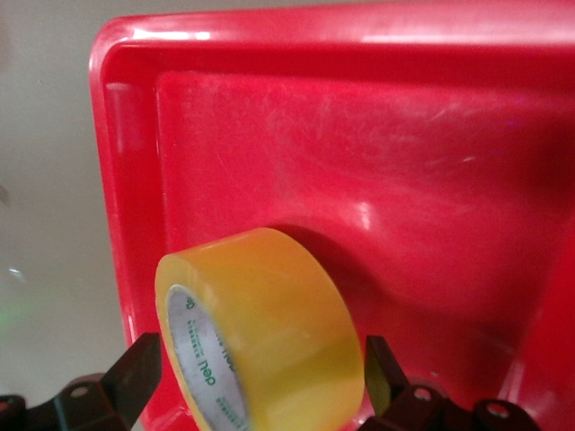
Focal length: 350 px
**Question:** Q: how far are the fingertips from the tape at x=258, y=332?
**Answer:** About 1.7 inches from the tape at x=258, y=332.

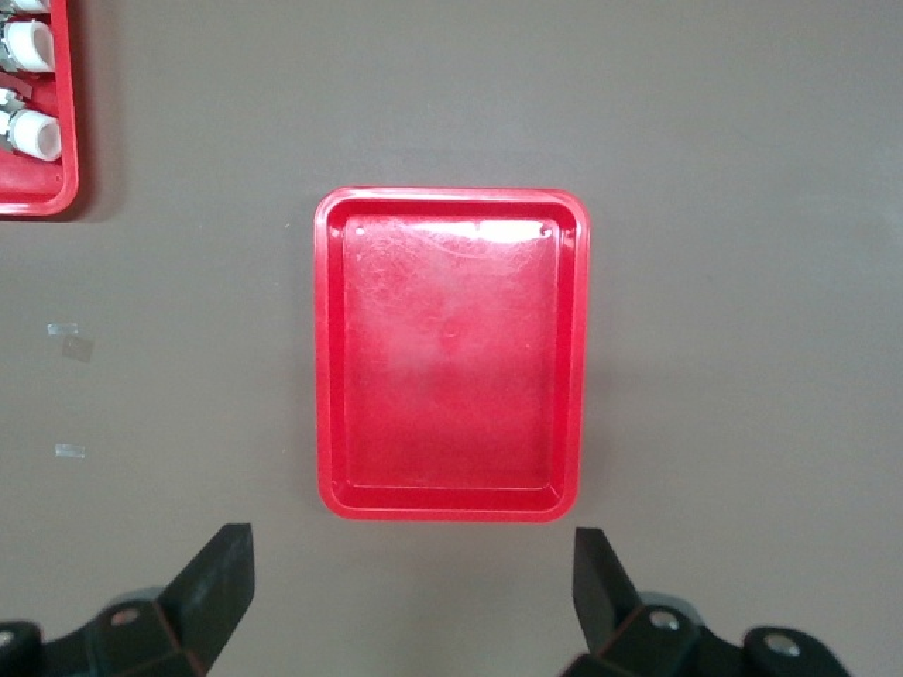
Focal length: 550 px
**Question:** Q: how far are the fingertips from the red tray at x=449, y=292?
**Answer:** About 16.1 inches from the red tray at x=449, y=292.

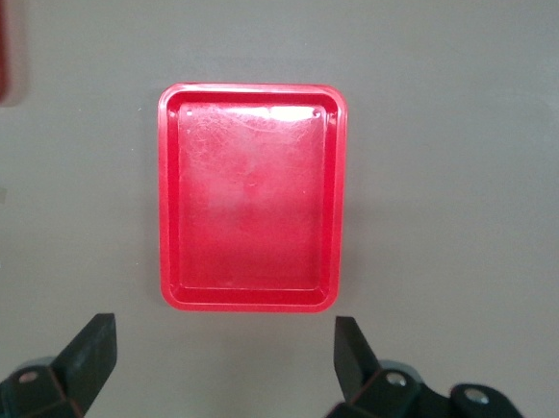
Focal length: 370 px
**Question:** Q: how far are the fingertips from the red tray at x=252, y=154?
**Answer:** About 16.0 inches from the red tray at x=252, y=154.

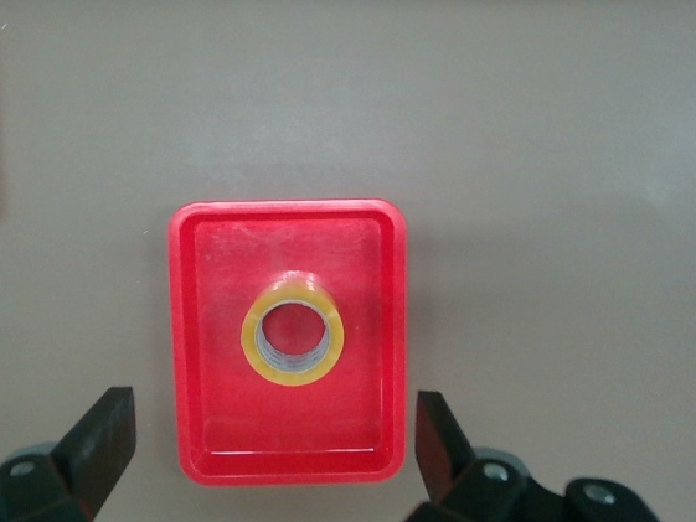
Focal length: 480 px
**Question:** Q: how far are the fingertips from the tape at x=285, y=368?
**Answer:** About 15.0 inches from the tape at x=285, y=368.

